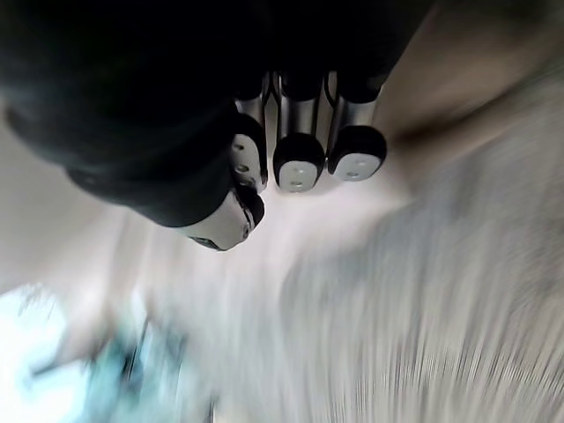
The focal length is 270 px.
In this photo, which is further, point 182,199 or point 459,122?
point 459,122

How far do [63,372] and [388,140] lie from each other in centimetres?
50.9

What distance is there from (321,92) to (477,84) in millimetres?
109

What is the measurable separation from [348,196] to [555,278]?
0.449ft

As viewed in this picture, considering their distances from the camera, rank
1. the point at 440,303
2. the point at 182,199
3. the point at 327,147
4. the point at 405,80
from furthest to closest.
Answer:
the point at 440,303 > the point at 405,80 > the point at 327,147 > the point at 182,199

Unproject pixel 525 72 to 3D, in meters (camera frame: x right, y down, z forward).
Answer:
(0.139, -0.083, 0.144)

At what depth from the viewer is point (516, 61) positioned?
0.14 metres

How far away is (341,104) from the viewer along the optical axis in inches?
3.33

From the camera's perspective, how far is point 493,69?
0.14 m

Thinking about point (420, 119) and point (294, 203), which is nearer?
point (420, 119)

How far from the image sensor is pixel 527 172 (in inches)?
6.34

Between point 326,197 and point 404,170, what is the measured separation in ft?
0.20

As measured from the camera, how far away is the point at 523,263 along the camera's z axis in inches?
6.68

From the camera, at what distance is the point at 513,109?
0.506ft

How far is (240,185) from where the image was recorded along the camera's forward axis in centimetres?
10.2

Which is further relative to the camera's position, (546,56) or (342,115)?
(546,56)

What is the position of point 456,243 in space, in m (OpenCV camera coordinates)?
(0.128, 0.016, 0.188)

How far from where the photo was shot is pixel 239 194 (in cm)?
10.0

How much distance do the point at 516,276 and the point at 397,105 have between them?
0.14 m

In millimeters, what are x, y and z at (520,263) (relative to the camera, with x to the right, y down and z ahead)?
(159, 27, 171)

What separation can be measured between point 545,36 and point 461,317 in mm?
177

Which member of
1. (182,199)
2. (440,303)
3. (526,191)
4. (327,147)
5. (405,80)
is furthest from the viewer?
(440,303)

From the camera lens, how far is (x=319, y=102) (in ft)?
0.28
